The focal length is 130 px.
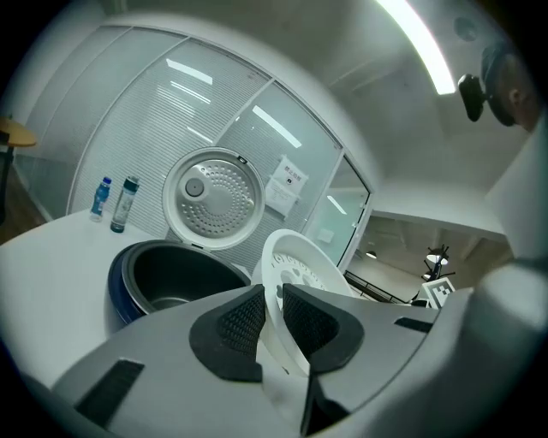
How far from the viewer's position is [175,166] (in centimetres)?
24.0

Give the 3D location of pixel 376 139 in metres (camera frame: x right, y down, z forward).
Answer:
(1.707, -1.351, 1.590)

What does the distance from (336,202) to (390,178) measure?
1.340 metres

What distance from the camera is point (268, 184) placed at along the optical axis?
1084mm

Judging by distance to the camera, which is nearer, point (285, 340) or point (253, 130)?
point (285, 340)

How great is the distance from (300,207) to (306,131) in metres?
0.793

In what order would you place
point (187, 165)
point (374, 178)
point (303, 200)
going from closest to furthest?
point (187, 165) → point (303, 200) → point (374, 178)

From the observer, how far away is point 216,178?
1.020 ft

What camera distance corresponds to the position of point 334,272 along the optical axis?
20.0 cm

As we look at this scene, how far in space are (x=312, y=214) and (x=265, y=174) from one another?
635mm

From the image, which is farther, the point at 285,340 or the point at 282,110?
the point at 282,110

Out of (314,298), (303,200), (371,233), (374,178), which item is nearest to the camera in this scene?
(314,298)

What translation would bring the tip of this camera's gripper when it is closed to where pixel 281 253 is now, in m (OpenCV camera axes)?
(0.003, -0.009, 0.059)

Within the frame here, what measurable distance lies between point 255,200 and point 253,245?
82.4cm

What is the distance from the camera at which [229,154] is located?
30.4 cm

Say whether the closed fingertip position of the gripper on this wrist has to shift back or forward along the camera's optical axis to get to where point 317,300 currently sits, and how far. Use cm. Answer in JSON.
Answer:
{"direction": "back", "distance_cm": 3.4}

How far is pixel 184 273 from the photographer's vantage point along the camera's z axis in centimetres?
25.9

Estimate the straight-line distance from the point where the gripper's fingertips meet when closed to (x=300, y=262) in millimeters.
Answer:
83

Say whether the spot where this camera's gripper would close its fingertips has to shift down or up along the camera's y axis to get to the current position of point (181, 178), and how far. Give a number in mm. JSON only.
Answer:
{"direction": "up", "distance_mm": 153}

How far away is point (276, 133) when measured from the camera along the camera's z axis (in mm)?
1037

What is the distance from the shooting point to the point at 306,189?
4.132 feet

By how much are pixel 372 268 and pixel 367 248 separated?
78.8 cm

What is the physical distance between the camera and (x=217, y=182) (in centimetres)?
31.4

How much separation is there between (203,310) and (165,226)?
1.074 m

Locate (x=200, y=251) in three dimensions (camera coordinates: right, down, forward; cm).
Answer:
(-17.6, 7.7, 29.0)

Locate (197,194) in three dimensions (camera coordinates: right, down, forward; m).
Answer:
(-0.181, -0.063, 0.284)

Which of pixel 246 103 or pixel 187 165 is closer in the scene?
pixel 187 165
